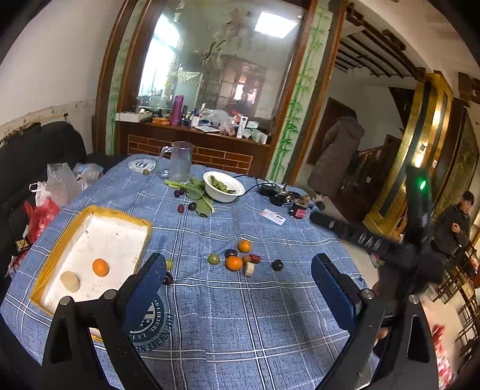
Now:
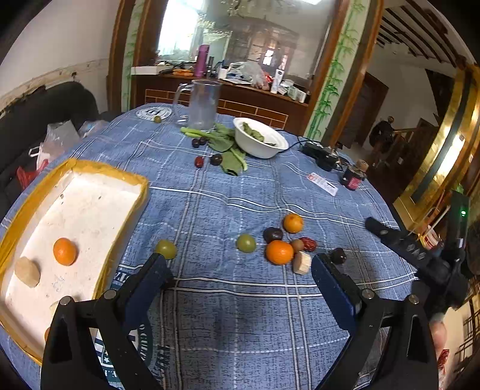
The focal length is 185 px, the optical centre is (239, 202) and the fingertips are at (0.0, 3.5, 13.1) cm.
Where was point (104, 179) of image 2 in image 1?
[118, 221]
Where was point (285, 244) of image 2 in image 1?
[238, 259]
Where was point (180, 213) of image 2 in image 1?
[172, 243]
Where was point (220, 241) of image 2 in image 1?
[198, 258]
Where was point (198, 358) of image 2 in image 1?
[189, 320]
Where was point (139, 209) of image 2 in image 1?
[147, 241]
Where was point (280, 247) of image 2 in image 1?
[234, 260]
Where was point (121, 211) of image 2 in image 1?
[134, 242]
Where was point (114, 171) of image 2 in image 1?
[126, 216]
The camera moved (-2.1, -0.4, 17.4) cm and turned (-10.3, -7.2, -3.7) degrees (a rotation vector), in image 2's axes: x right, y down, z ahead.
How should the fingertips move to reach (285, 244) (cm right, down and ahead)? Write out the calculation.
Match in image 1: (238, 259)
Lens distortion: too large to triangulate
Depth ~ 23.3 cm
Right of the camera ~ 6.1 cm
Down from the camera ~ 5.6 cm
From the fingertips = (right, down, depth) - fingertips = (6.1, 5.6, 23.3) - (0.0, 3.5, 13.1) = (6.1, 2.1, 10.2) cm
If I closed now, would that point be between the fingertips? no
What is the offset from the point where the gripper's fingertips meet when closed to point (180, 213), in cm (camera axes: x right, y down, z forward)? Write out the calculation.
Match in image 1: (172, 243)
Lens distortion: too large to triangulate
Depth ~ 26.3 cm
Right of the camera ~ -8.7 cm
Down from the camera ~ 1.7 cm
From the fingertips = (right, down, depth) - fingertips = (-8.7, 1.7, 26.3) - (0.0, 3.5, 13.1) = (-8.7, -1.8, 13.2) cm
If I closed now, would that point be between the fingertips? no
